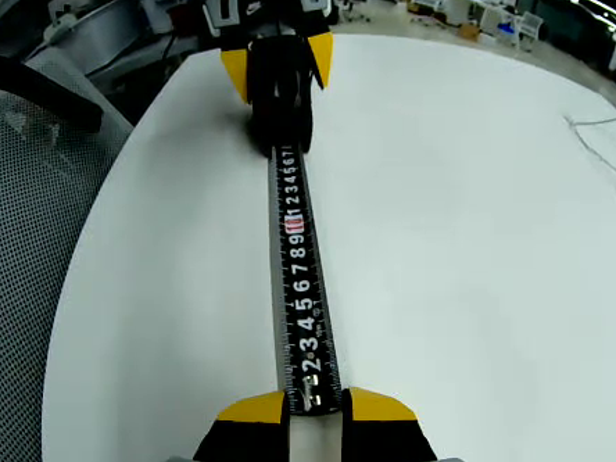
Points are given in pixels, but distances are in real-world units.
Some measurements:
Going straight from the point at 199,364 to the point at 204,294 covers 4 cm.
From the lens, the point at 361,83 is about 28 cm away.
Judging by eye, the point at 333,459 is 10 cm from the camera.
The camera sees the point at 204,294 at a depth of 15 cm.
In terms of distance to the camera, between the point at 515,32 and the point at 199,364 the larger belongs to the point at 515,32.
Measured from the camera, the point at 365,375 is 12 cm away.
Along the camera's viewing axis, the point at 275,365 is 12 cm out.
